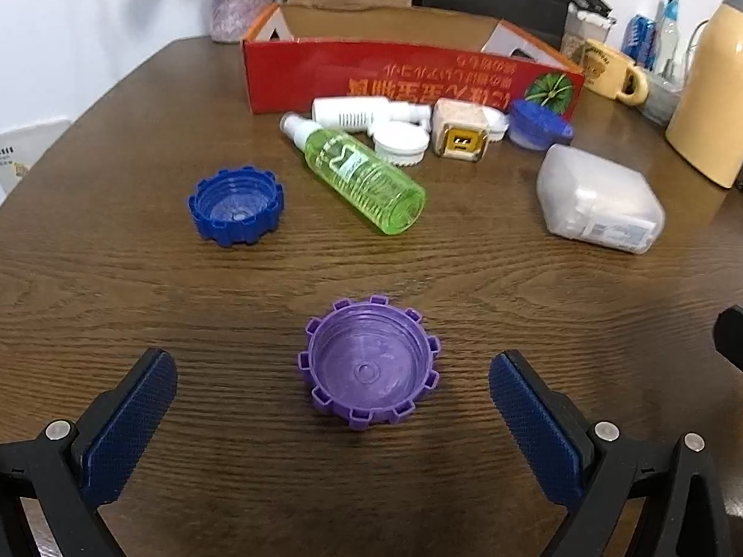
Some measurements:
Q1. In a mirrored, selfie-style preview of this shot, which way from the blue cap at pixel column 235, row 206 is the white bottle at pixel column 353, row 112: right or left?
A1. left

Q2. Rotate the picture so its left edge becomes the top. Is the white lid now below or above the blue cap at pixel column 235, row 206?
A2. below

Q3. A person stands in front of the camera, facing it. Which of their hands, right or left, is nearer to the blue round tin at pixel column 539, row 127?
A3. left

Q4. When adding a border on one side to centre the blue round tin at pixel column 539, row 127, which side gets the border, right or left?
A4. right

